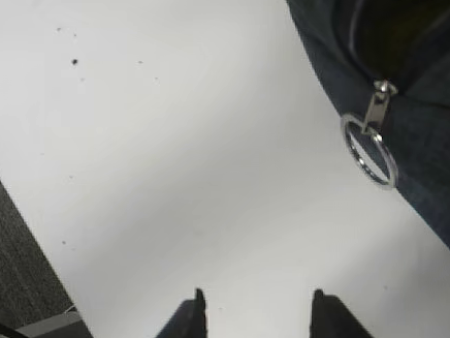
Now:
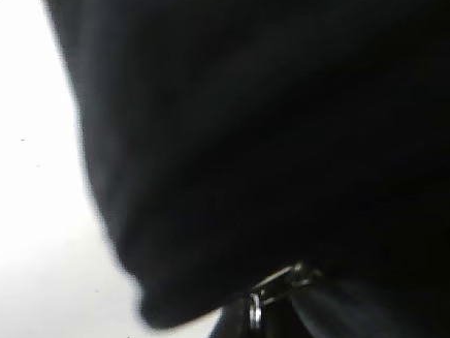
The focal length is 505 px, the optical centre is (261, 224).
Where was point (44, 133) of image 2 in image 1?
[150, 60]
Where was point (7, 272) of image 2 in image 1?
[148, 166]
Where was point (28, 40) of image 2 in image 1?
out of view
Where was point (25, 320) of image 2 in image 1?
[170, 196]
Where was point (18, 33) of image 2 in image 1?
out of view
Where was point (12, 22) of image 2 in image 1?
out of view
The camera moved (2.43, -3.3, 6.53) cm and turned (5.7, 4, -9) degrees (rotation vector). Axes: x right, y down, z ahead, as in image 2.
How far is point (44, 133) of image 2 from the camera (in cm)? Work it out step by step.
Same point in image 1: (150, 60)
Lens distortion: small
With the camera's turn undone = (150, 60) rotated by (-5.7, -4, 9) degrees = (139, 94)
Parallax in x = 139 - 44 = 95 px
Pixels from centre = 139 - 261 = -122 px
Depth = (focal length * move right - pixels from centre * move ahead) / parallax = (505 * 2.43 - (-122) * 6.53) / 95 = (1227.15 - (-796.66)) / 95 = 2023.81 / 95 = 21.3 cm
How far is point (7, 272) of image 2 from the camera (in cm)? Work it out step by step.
Same point in image 1: (148, 166)
Lens distortion: small
With the camera's turn undone = (148, 166) rotated by (-5.7, -4, 9) degrees = (118, 196)
Parallax in x = 118 - 7 = 111 px
Pixels from centre = 118 - 261 = -143 px
Depth = (focal length * move right - pixels from centre * move ahead) / parallax = (505 * 2.43 - (-143) * 6.53) / 111 = (1227.15 - (-933.79)) / 111 = 2160.94 / 111 = 19.5 cm
